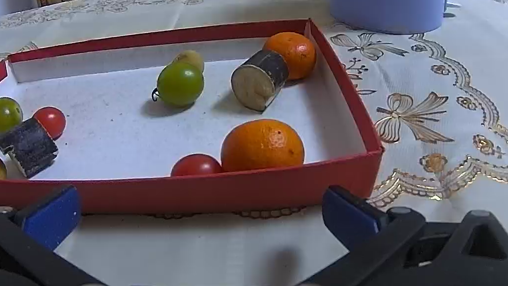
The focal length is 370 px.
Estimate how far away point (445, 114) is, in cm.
22.7
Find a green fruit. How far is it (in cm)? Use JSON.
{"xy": [4, 113], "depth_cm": 27.3}
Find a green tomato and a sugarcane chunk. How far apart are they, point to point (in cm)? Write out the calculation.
Green tomato: pixel (180, 84), depth ≈ 27.4 cm
Sugarcane chunk: pixel (31, 149), depth ≈ 22.7 cm
Difference across the image ≈ 10.7 cm
Depth difference = 27.4 - 22.7 = 4.7 cm
Total distance = sqrt(difference across the image^2 + depth difference^2) = sqrt(10.7^2 + 4.7^2) = 11.7 cm
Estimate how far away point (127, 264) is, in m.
0.170
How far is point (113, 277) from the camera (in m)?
0.163
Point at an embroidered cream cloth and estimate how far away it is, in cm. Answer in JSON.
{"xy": [487, 109], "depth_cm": 22.4}
